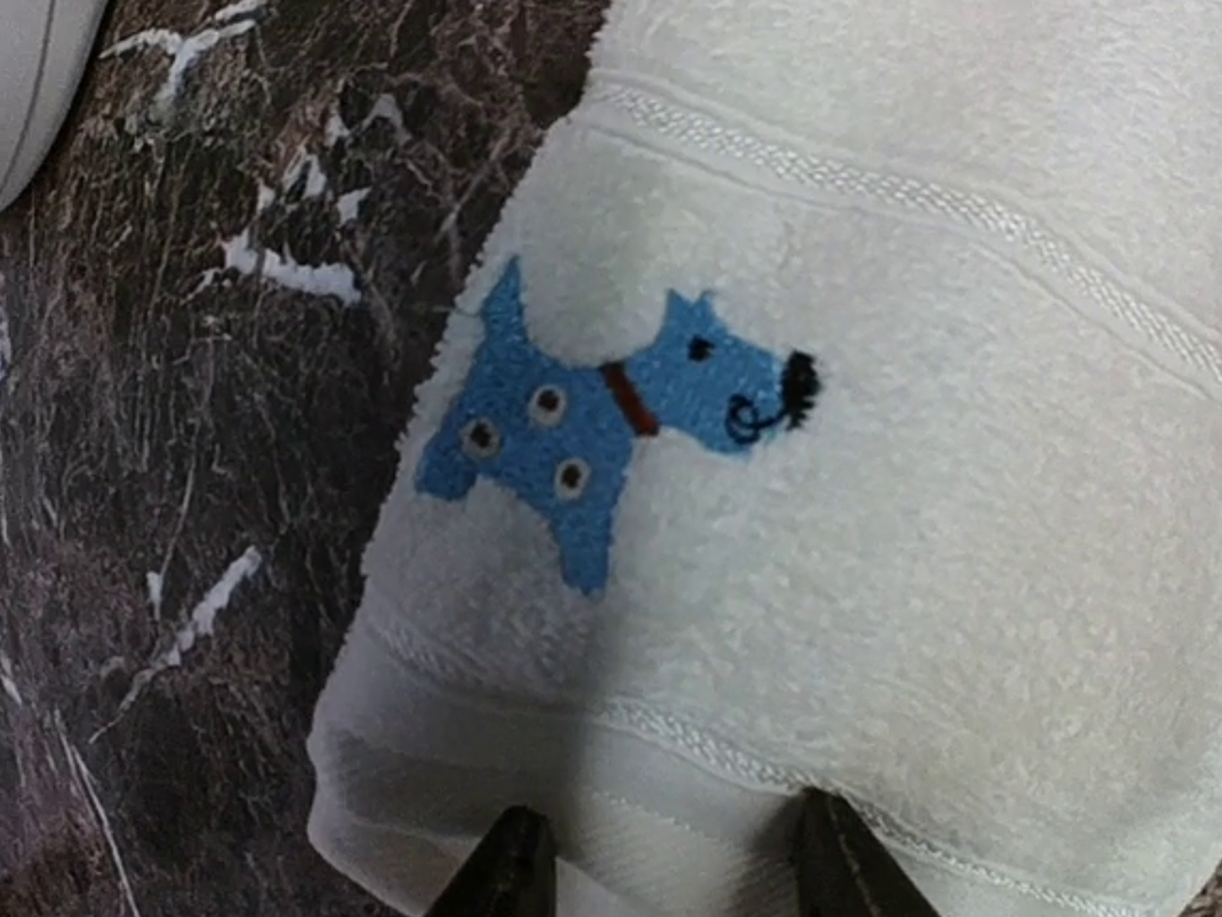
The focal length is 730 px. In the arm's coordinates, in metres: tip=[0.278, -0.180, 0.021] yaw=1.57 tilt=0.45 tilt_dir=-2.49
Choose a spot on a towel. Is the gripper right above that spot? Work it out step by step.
Towel: pixel (883, 443)
Going straight down, the gripper lands at: (676, 835)
Offset right in the picture: about 0.026 m
Offset up in the picture: about 0.055 m
Picture right, in the arm's axes = (cos(yaw), sin(yaw)) = (cos(1.57), sin(1.57)) = (0.001, 1.000)
Picture up, in the arm's axes = (-sin(yaw), cos(yaw)) = (-1.000, 0.001)
Move = offset right * picture right + offset up * picture up = 0.026 * (0.001, 1.000) + 0.055 * (-1.000, 0.001) = (-0.055, 0.026) m
Goal = tip + move = (0.278, -0.180) + (-0.055, 0.026) = (0.223, -0.154) m
Length of the move = sqrt((-0.055)^2 + 0.026^2) = 0.061 m
Lined up (within 0.02 m)? 0.061 >= 0.02, so no
